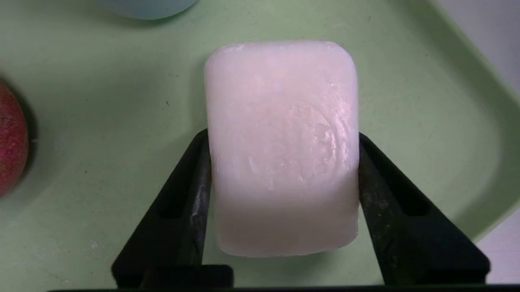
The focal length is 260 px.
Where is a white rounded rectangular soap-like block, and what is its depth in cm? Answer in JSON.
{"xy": [282, 83], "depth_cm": 9.9}
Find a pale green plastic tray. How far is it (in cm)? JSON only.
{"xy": [102, 69], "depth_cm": 12.4}
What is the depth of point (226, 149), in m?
0.101
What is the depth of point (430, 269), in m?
0.067
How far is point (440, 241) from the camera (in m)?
0.073
